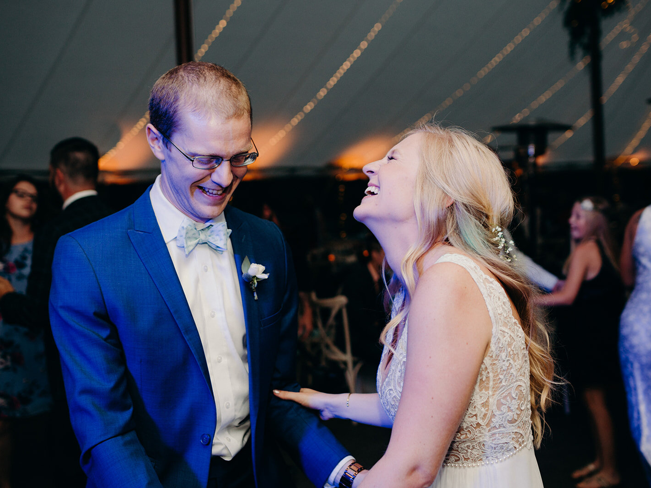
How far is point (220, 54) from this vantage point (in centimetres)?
712

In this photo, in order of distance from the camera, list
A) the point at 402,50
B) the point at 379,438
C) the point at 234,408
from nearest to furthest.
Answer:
the point at 234,408 → the point at 379,438 → the point at 402,50

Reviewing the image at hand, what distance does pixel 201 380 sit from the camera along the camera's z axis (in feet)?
3.94

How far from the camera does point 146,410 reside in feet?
3.86

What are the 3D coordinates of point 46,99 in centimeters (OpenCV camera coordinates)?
(-360, -187, 678)

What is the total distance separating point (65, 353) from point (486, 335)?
0.90 m

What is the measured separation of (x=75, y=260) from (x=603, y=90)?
40.0 ft

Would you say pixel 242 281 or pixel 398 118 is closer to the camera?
pixel 242 281

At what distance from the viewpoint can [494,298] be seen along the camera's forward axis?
46.0 inches

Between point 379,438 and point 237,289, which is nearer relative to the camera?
point 237,289

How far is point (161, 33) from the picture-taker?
6.73 m

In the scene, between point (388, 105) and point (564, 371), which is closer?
point (564, 371)

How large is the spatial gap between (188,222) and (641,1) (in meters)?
10.9

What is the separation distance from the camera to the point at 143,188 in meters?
9.11

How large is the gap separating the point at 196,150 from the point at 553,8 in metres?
9.07

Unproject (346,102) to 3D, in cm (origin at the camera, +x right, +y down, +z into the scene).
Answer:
(35, -240, 898)

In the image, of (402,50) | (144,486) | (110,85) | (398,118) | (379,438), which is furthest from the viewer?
(398,118)

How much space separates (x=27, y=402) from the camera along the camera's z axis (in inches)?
112

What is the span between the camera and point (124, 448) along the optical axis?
42.7 inches

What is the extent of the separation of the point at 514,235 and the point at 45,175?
6.73 metres

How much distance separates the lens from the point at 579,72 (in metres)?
10.2

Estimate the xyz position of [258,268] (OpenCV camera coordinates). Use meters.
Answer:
(-0.17, 0.06, 1.31)

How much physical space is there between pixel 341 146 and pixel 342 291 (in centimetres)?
619
